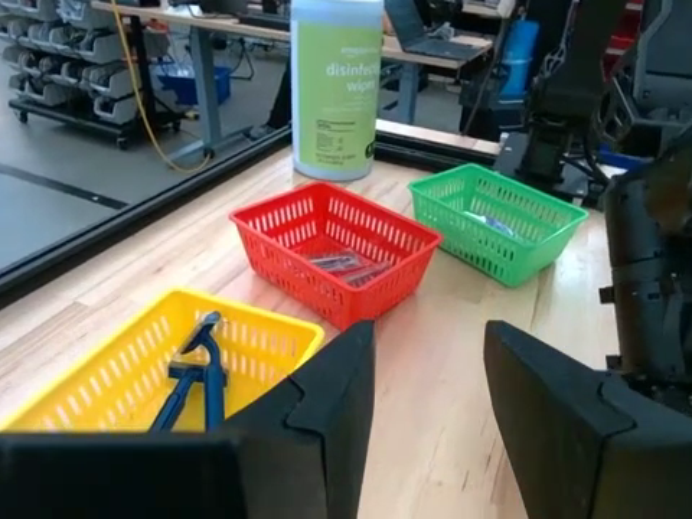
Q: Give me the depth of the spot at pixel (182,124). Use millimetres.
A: 3229 mm
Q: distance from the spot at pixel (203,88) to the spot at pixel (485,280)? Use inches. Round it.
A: 107 in
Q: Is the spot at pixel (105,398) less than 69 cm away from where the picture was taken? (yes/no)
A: yes
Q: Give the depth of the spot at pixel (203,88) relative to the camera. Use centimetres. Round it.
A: 278 cm
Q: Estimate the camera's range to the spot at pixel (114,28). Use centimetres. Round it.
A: 260 cm
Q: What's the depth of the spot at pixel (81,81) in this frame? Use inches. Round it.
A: 108 in
